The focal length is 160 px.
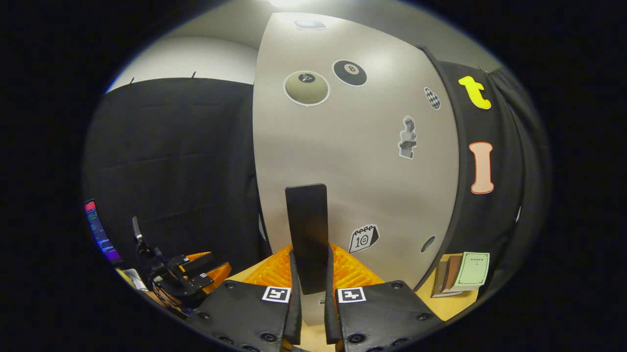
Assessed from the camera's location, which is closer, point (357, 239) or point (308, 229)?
point (308, 229)

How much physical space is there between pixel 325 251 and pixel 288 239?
4.4 cm

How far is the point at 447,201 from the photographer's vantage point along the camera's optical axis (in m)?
0.214

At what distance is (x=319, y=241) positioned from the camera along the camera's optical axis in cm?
12.0

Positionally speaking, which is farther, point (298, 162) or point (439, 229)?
point (439, 229)

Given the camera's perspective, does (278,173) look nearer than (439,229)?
Yes

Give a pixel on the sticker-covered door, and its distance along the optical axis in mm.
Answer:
(353, 146), 161 mm

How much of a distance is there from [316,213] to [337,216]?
0.056 meters

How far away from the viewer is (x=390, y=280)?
21.1cm

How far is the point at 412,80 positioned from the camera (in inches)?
6.98

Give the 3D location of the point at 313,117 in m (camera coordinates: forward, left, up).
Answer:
(0.147, 0.001, 0.072)

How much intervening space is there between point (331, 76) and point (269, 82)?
7.1 centimetres

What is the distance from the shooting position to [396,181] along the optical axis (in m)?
0.178

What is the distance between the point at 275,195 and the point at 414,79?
0.308m

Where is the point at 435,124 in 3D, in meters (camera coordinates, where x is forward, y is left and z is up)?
(0.188, -0.201, 0.104)

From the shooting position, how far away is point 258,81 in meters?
0.126

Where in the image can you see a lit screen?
(101,230)

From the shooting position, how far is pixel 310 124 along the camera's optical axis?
0.482 ft

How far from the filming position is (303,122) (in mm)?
145
